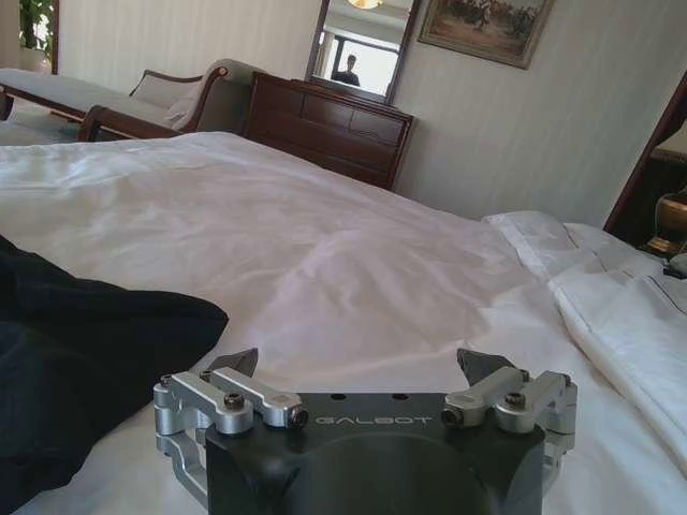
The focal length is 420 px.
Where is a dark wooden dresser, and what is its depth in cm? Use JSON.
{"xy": [354, 136], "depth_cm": 286.3}
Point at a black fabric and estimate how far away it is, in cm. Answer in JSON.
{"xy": [87, 346], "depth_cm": 36.1}
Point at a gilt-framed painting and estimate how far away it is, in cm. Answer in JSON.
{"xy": [499, 31], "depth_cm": 287.3}
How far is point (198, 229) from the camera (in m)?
0.65
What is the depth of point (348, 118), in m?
2.84
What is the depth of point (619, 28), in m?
2.71
